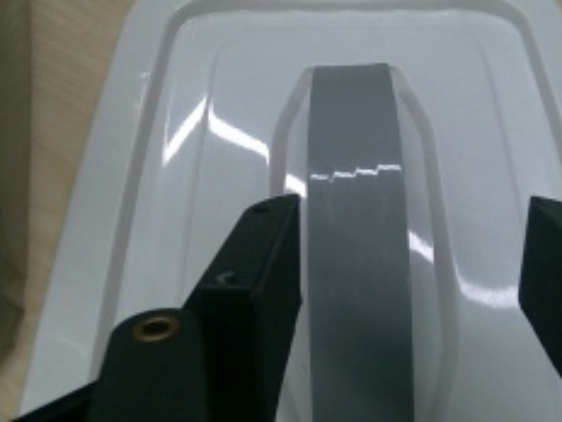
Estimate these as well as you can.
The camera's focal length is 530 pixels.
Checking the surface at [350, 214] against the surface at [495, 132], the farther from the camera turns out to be the surface at [495, 132].
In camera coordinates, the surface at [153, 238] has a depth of 166 millimetres.
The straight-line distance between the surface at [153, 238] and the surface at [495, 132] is 116 millimetres.
